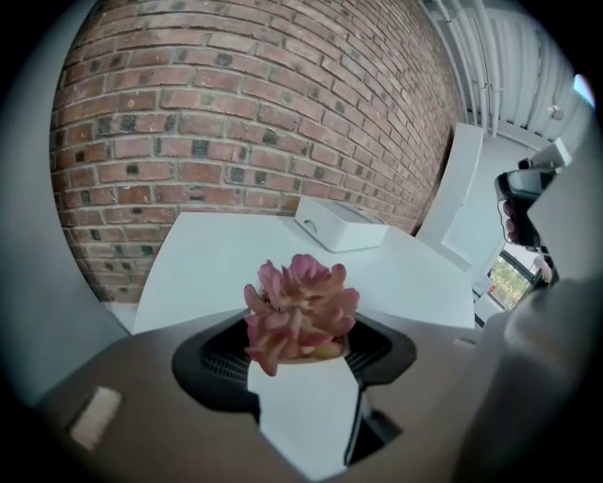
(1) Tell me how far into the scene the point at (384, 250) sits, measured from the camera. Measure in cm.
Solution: 45.8 cm
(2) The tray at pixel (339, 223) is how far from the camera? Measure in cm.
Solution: 31.0 cm
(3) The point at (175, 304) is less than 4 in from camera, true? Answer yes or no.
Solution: no
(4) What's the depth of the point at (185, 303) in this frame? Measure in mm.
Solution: 140 mm
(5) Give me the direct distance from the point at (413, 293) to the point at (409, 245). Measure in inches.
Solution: 17.8 in
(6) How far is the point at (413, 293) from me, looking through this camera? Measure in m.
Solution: 0.275 m
